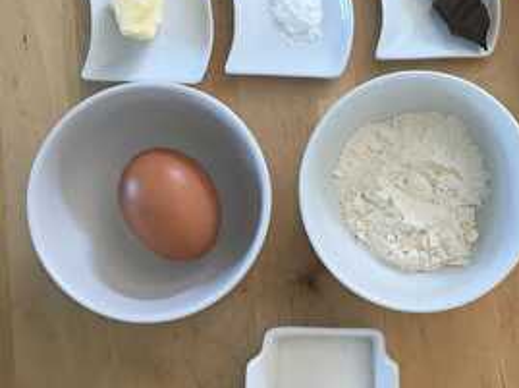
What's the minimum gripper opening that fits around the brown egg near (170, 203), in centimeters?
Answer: roughly 4.5 centimeters
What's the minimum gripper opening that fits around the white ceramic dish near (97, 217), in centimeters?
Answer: roughly 12.1 centimeters
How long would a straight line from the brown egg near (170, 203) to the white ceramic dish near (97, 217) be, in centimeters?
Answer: roughly 5.2 centimeters
